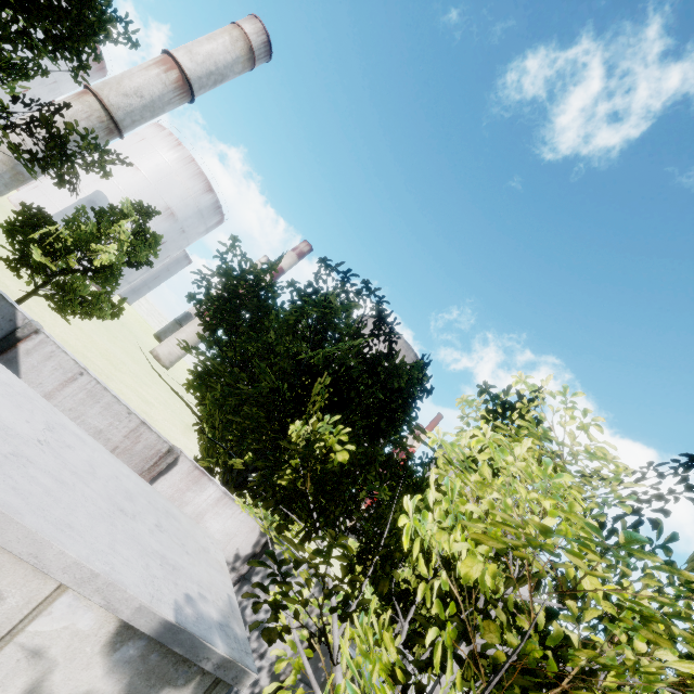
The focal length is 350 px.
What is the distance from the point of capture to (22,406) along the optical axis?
141 inches

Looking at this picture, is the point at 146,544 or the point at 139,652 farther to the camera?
the point at 146,544

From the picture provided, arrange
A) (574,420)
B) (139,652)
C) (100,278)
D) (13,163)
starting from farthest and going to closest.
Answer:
(13,163) > (100,278) > (574,420) > (139,652)

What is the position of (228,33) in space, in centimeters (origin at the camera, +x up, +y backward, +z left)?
(4224, -4669, 1598)

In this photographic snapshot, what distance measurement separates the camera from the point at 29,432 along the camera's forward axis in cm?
332

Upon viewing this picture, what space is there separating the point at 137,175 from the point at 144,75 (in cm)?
3772

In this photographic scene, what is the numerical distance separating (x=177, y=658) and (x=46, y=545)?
1566mm

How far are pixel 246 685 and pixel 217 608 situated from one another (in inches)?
28.0

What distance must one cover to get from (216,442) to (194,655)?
15.1 ft

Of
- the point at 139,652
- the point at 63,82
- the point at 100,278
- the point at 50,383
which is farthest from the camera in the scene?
the point at 63,82

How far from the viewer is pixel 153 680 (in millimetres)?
2938

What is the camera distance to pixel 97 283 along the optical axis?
13641mm

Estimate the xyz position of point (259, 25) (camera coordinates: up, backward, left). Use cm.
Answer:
(4482, -4838, 1217)

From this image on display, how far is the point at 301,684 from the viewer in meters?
8.00

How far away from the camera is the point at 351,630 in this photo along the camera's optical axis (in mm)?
4793

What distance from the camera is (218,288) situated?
26.2ft

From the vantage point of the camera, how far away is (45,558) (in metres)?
2.45

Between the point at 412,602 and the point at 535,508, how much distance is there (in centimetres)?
378

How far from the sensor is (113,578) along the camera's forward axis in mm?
2688

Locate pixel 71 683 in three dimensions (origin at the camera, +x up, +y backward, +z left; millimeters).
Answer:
(-2577, -2656, 2113)

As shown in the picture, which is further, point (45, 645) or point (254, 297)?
point (254, 297)

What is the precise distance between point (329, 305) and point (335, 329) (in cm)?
104
